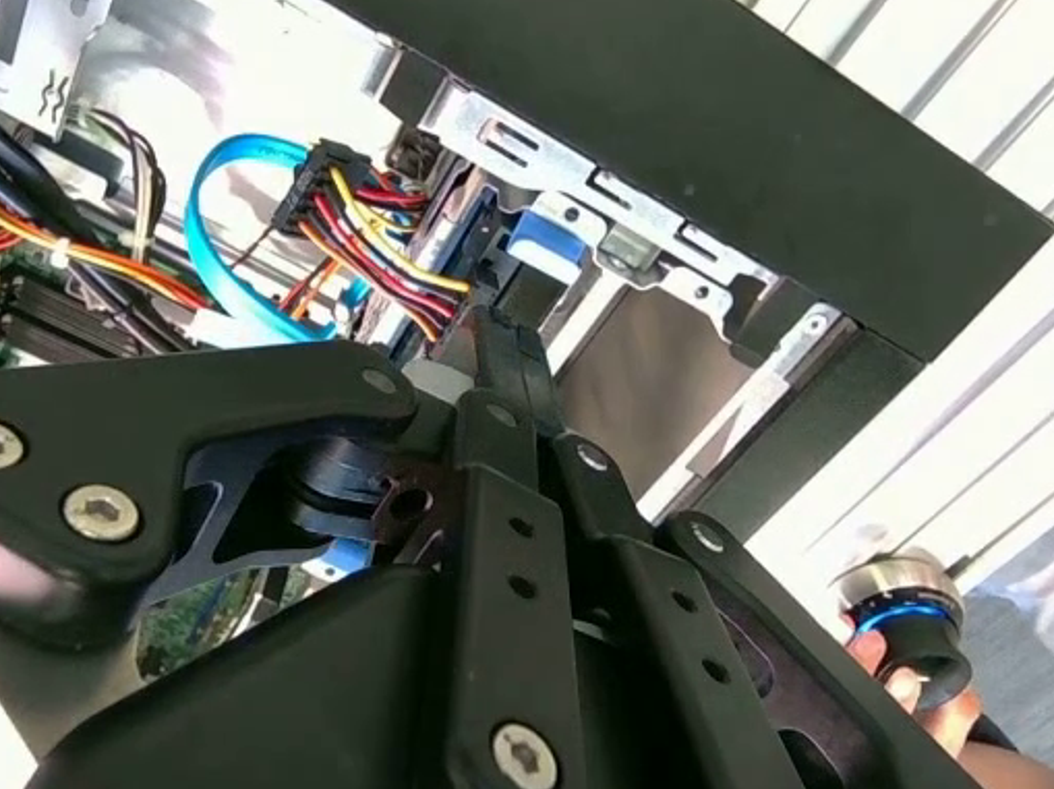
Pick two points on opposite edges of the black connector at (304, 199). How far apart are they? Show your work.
Physical span ≈ 2.6 cm
Edge pixels: (275, 229), (353, 152)
Span in the image = √((353 − 275)² + (229 − 152)²) = 110 px
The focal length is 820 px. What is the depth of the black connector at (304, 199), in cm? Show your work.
Distance = focal length × physical span / span in the image = 820 × 2.6 / 110 = 19.4 cm
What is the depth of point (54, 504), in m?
0.07
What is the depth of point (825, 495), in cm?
41.2
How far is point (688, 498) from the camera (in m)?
0.20
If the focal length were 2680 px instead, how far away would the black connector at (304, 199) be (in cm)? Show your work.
Distance = focal length × physical span / span in the image = 2680 × 2.6 / 110 = 63.3 cm
